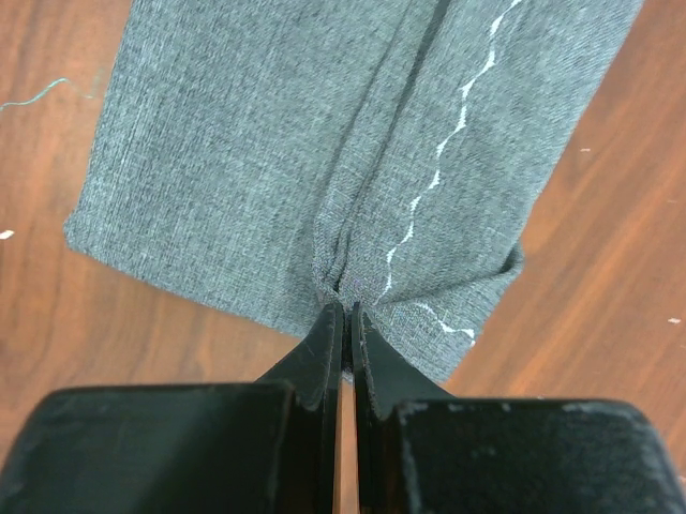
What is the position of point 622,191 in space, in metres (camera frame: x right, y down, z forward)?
(0.134, -0.036, 0.206)

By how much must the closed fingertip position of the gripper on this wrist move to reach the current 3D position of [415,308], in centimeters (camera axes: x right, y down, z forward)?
(2.7, 0.0, 2.0)

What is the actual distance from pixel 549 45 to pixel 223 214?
0.141m

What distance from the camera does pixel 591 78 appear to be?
162mm

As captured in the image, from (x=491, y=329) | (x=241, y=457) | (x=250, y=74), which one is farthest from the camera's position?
(x=491, y=329)

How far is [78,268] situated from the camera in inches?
7.03

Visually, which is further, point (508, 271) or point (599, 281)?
point (599, 281)

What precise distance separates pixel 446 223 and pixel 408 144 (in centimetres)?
3.4

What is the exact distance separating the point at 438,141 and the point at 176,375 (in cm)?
15.7

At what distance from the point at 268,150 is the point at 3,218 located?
0.112m

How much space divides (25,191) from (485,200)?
0.605 ft

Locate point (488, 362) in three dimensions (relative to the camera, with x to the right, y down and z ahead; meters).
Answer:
(0.072, 0.052, 0.221)

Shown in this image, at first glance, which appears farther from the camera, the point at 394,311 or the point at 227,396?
the point at 394,311

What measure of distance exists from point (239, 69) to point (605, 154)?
17.0 centimetres

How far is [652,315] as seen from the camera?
22.9 centimetres

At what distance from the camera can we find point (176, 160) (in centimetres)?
15.9

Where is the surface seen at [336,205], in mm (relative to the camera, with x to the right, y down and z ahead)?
(-6, -23, 166)

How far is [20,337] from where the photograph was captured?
18.3 centimetres

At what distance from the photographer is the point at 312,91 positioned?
0.542 feet

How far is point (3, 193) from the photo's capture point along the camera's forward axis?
16.7cm

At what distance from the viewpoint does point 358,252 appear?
164mm

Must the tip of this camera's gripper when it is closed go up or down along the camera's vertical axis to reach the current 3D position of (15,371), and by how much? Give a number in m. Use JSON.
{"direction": "down", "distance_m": 0.030}

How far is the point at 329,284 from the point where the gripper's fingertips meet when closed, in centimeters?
2.0

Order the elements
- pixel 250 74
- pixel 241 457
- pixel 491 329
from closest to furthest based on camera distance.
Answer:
pixel 241 457
pixel 250 74
pixel 491 329

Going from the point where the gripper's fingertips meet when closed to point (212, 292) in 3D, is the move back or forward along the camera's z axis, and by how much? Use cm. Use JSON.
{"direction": "forward", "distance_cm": 2.8}

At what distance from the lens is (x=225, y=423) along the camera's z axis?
0.106 feet
